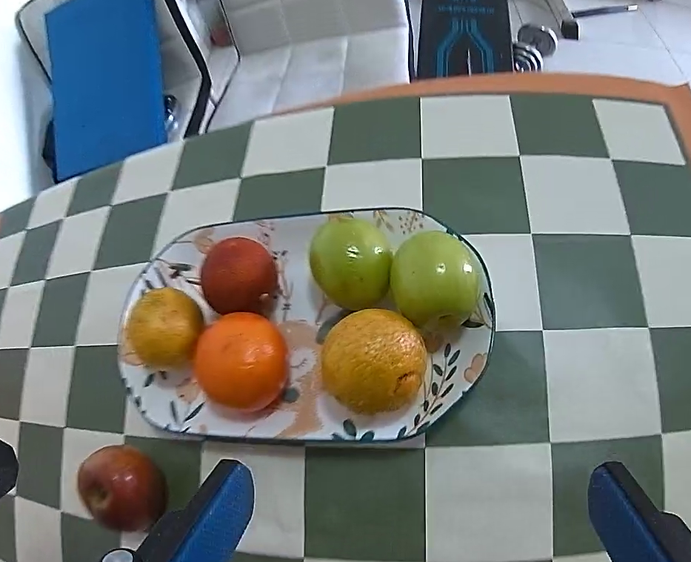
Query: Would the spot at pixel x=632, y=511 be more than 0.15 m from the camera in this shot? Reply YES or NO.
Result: NO
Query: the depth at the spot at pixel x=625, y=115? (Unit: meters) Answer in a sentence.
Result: I'd estimate 0.346 m.
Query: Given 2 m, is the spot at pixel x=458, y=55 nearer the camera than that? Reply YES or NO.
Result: YES
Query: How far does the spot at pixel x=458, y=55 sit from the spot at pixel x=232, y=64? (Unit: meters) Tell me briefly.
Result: Around 0.668 m.
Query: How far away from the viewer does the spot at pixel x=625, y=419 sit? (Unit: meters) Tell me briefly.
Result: Depth: 0.247 m.
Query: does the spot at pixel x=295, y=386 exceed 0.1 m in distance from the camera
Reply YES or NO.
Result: YES
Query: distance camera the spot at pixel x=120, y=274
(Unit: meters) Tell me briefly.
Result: Around 0.396 m.
